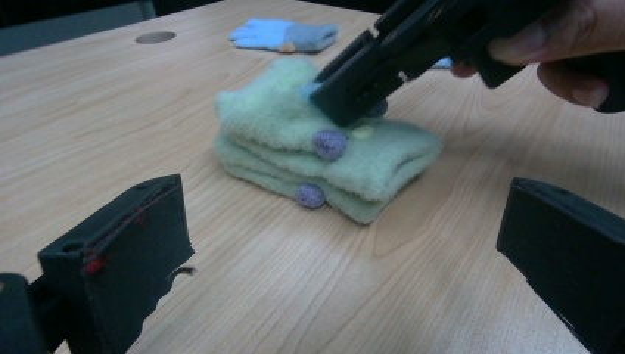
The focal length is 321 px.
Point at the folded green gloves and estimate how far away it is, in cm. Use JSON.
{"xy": [324, 151], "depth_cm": 15.2}
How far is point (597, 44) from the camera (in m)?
0.119
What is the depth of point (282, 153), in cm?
16.7
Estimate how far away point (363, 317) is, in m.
0.128
